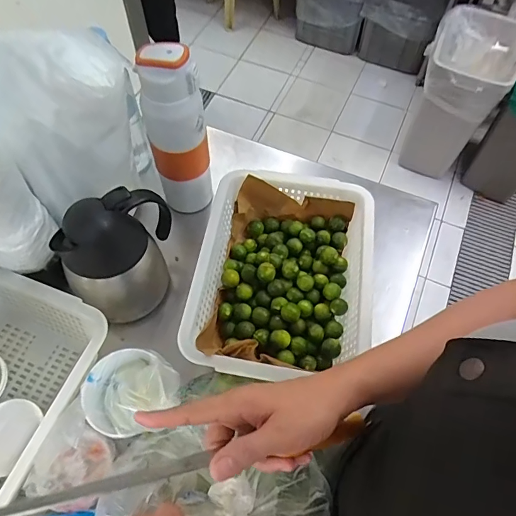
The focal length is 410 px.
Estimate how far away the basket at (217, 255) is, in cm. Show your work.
Edges: (272, 171), (272, 381)
Real size ≈ 30.0 cm
Size in the image = 381 - 171 = 210 px
Distance from the camera = focal length · real size / size in the image = 410 · 30.0 / 210 = 58.6 cm
